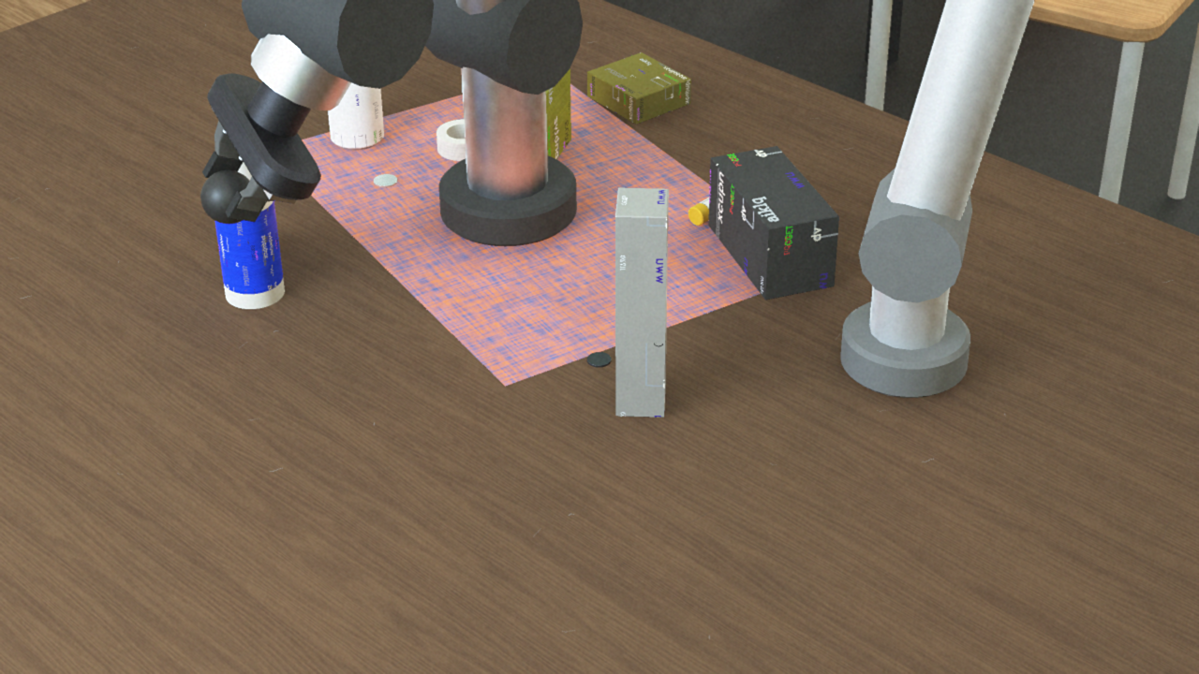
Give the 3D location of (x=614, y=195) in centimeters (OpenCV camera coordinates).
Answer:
(1.5, -13.5, 181.5)

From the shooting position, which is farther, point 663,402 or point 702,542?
point 663,402

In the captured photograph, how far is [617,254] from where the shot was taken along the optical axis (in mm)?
1438

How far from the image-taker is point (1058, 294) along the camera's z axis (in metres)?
1.667

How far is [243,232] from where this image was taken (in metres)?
1.613

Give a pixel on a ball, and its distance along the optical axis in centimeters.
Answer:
[222, 194], 148.6 centimeters

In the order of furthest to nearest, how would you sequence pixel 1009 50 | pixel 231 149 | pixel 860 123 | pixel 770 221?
1. pixel 860 123
2. pixel 770 221
3. pixel 231 149
4. pixel 1009 50

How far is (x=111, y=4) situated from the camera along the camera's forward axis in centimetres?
218.6

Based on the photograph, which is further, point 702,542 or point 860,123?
point 860,123

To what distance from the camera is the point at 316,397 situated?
1.548 metres

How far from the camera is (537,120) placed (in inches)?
67.33

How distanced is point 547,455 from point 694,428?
0.120m

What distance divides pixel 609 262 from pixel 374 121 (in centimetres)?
31.9

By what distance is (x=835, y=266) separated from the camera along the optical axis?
1.666m

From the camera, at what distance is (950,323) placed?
1.567 meters

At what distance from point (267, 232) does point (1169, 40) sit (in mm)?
2464

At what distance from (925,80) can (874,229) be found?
4.80 inches

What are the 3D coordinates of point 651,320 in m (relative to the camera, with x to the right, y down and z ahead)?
(0.040, -0.013, 1.470)
